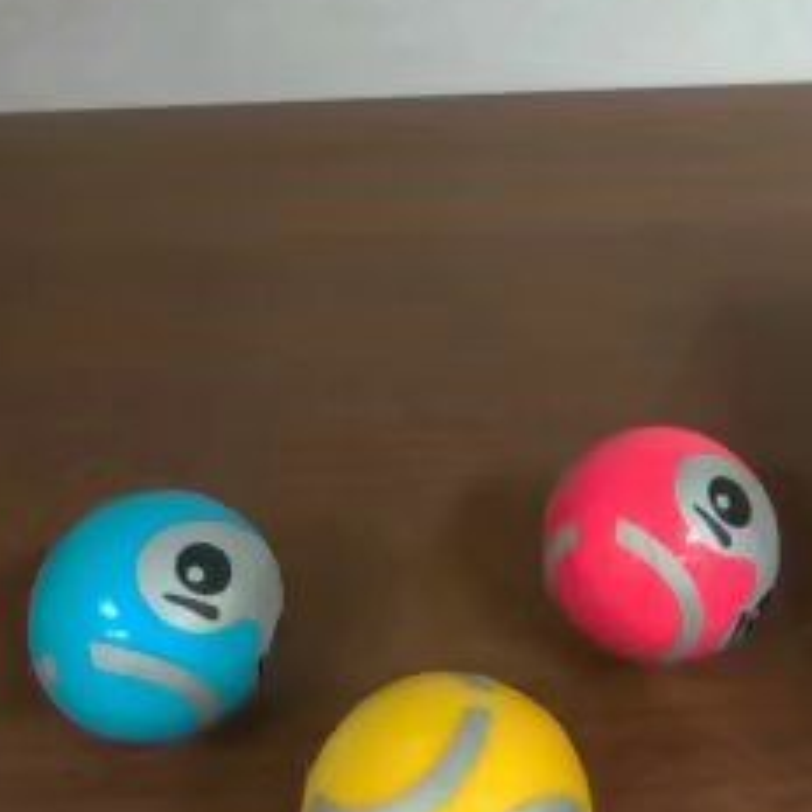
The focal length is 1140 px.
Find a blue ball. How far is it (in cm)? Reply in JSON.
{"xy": [159, 596], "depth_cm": 25.1}
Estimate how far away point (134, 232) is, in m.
0.506
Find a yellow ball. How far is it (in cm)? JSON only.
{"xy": [446, 789], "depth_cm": 20.8}
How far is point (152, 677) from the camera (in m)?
0.249
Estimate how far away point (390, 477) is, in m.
0.365
